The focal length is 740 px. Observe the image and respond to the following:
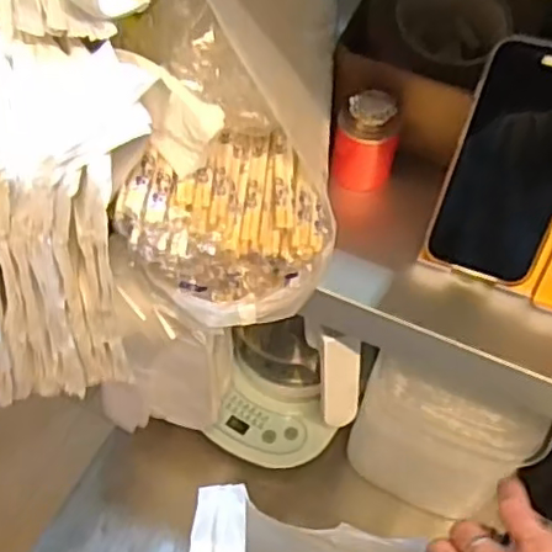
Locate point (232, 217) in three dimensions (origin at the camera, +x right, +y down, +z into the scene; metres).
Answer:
(-0.028, -0.036, 0.459)

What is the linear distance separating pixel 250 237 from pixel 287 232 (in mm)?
23

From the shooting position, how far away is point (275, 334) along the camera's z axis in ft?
2.318

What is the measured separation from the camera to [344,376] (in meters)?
0.619

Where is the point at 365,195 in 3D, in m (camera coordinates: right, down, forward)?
(0.067, -0.061, 0.586)

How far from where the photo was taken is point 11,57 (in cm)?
37.4

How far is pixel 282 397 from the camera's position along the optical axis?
2.448ft

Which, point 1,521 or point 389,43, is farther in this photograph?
point 1,521

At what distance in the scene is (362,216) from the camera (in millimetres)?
593

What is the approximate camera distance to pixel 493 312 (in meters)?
0.525

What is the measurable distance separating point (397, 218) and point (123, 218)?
0.816ft

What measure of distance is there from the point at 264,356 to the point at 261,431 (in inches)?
3.11

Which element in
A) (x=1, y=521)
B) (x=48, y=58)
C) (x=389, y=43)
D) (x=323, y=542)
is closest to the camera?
(x=48, y=58)

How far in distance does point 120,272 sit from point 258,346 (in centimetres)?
19.5

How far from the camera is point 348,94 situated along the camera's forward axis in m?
0.553

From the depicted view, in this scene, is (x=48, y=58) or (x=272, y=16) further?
(x=272, y=16)

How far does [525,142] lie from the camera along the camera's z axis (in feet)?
1.908

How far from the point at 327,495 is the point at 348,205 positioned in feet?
1.106

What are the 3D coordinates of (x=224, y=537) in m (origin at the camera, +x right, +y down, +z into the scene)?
(-0.031, 0.157, 0.430)

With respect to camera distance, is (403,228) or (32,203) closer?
(32,203)

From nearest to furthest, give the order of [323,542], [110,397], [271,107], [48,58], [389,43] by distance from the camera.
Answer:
1. [48,58]
2. [271,107]
3. [323,542]
4. [389,43]
5. [110,397]

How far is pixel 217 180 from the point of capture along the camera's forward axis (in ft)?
1.514

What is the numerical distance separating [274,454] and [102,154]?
42.8cm
